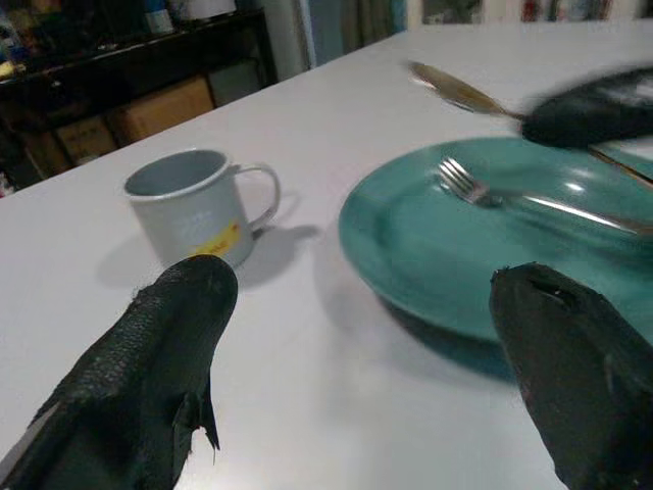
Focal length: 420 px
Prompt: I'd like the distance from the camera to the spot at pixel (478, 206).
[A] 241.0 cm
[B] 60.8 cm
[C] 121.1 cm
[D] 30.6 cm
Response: [D] 30.6 cm

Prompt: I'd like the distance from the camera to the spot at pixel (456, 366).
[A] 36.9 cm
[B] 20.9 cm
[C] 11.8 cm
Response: [B] 20.9 cm

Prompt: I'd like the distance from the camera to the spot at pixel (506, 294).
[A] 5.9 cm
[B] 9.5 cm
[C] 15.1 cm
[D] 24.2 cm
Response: [B] 9.5 cm

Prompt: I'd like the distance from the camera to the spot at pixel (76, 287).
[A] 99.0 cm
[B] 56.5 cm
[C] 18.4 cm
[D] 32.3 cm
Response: [D] 32.3 cm

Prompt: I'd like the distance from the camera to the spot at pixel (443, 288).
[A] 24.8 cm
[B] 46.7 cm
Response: [A] 24.8 cm

